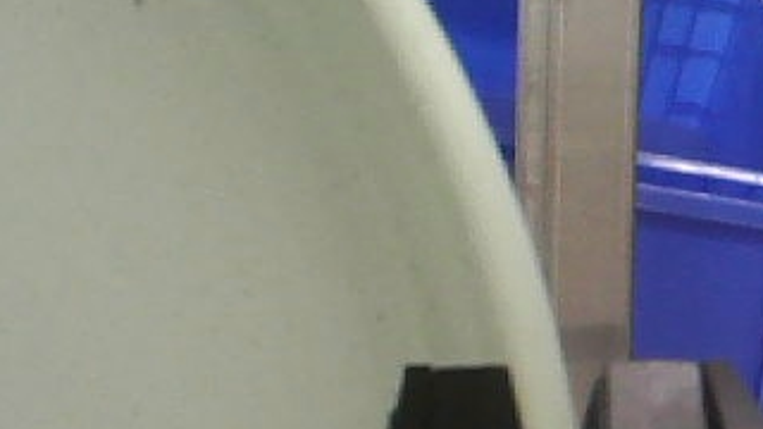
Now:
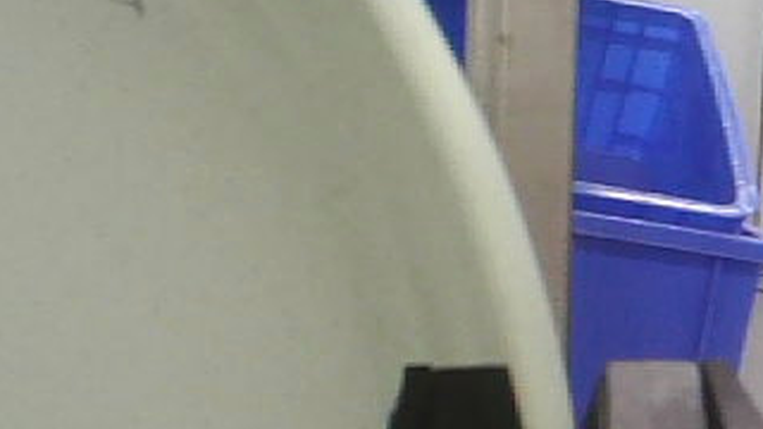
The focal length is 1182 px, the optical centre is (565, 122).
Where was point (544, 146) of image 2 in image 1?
[604, 113]
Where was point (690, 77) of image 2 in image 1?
[754, 41]
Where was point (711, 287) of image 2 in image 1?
out of view
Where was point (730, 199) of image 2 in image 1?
out of view
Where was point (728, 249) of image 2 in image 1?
out of view
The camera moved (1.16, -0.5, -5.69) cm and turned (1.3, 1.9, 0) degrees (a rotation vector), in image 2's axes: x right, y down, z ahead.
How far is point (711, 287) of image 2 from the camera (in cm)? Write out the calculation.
Match in image 1: out of view, so can't triangulate
Depth: about 76.7 cm
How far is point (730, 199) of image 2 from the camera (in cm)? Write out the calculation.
Match in image 1: out of view, so can't triangulate
Depth: about 80.8 cm
